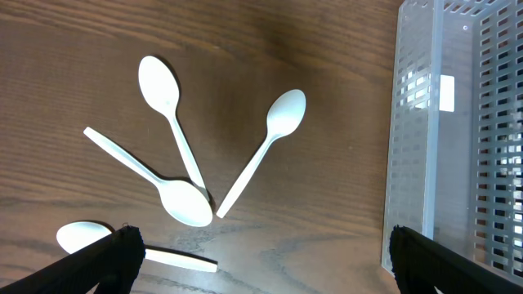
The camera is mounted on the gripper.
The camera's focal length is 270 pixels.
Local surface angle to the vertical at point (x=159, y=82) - 83°
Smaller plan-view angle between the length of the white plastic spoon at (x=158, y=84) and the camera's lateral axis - 74°
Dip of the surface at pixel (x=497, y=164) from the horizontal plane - 87°
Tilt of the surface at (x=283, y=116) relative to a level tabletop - 1°
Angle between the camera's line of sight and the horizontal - 83°
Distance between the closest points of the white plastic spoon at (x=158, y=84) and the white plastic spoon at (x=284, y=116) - 0.015 m
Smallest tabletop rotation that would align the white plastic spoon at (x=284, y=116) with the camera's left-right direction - 63°
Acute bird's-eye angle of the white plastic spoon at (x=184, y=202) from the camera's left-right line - 42°
